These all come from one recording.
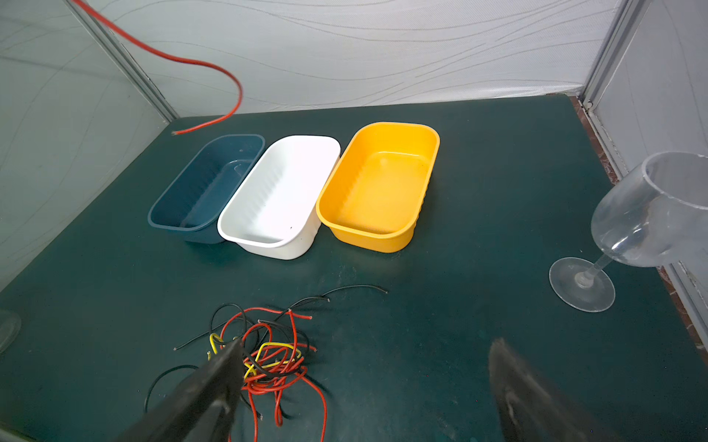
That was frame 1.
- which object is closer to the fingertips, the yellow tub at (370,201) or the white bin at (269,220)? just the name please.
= yellow tub
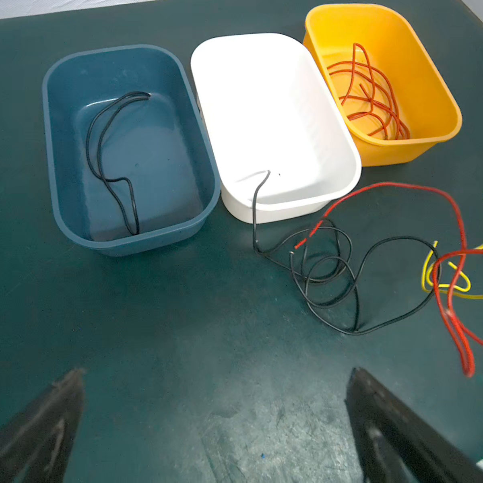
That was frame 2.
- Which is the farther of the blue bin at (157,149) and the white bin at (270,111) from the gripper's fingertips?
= white bin
